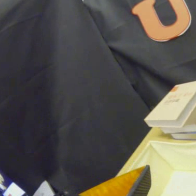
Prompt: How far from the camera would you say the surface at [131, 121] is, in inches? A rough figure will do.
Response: 44 inches

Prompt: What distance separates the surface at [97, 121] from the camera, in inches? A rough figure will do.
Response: 42 inches

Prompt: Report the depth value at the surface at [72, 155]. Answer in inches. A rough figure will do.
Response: 39 inches

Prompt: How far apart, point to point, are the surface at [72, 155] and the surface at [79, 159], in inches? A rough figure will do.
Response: 2 inches

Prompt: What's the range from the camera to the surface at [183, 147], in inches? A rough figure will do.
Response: 12 inches

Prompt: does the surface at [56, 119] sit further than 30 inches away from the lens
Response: yes

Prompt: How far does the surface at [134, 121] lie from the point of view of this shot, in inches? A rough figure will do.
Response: 44 inches

